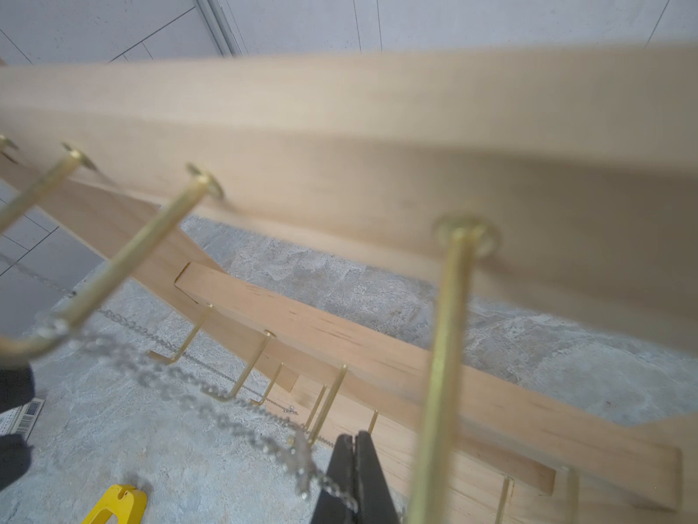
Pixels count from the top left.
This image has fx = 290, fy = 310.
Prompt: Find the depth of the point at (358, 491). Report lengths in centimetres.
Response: 6.8 centimetres

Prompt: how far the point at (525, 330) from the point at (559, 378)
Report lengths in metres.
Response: 0.045 metres

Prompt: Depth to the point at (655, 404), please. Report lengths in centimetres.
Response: 22.2 centimetres

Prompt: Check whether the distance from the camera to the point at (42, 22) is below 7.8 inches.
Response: nope

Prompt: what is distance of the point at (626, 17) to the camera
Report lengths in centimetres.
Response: 27.9 centimetres

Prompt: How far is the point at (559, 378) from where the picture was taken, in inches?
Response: 9.7 inches

